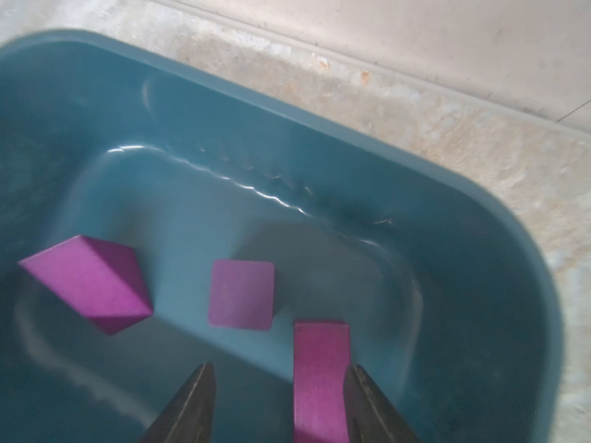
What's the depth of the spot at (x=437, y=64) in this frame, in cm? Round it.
The spot at (x=437, y=64) sits about 18 cm away.
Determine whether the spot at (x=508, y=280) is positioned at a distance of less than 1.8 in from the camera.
no
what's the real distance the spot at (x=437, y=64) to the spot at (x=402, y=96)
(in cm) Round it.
About 3 cm, straight-line.
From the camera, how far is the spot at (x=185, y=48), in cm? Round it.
Its depth is about 18 cm.
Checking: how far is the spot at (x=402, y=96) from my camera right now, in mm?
It's 176 mm away.
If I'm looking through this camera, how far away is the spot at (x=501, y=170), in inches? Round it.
7 in or so.
